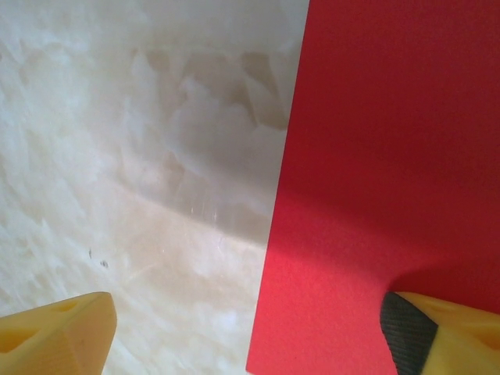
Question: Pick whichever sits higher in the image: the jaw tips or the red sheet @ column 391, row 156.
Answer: The red sheet @ column 391, row 156.

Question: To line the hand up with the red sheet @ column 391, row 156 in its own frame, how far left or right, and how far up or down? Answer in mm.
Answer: 37 mm to the right; 45 mm up.

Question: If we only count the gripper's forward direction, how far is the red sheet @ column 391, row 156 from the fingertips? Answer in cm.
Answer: 0.9 cm.

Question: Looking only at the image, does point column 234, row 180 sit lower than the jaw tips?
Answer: No.

